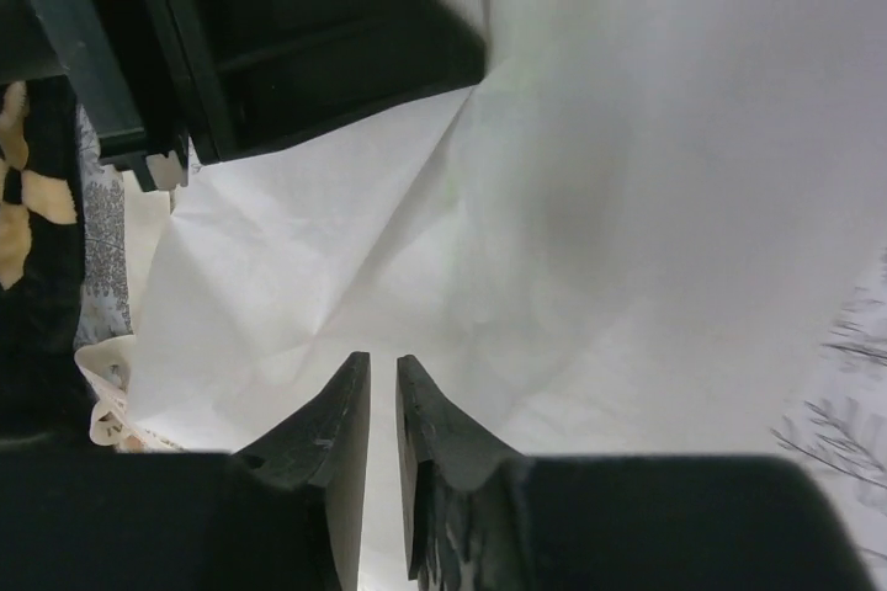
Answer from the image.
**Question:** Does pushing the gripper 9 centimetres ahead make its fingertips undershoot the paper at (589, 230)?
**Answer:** No.

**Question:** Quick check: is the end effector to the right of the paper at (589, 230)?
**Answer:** No.

